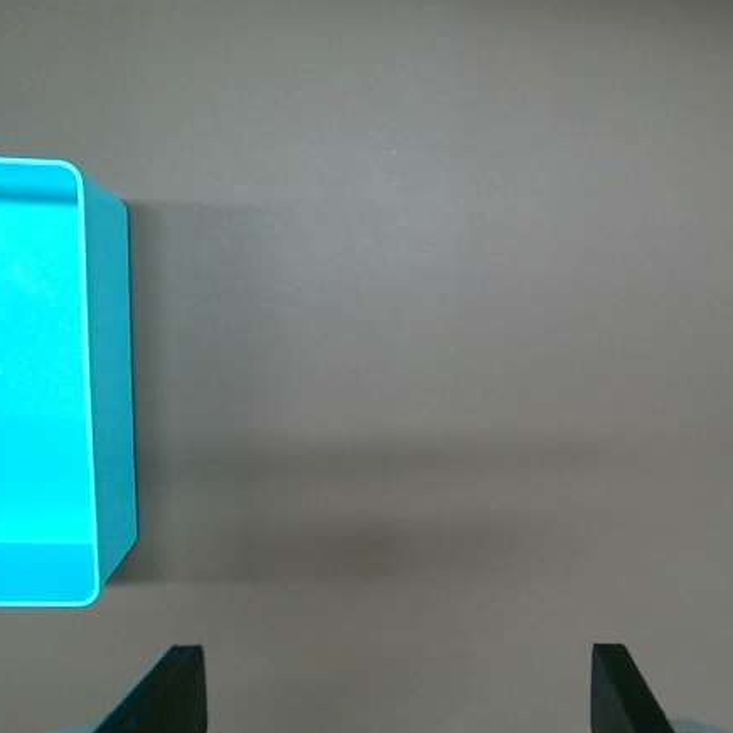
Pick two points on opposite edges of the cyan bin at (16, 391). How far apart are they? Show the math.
Physical size ≈ 31.6 cm
Edges: (16, 159), (16, 605)
Size in the image = 605 - 159 = 446 px
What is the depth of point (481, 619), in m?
0.62
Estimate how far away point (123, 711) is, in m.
0.12
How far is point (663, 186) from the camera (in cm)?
56.0
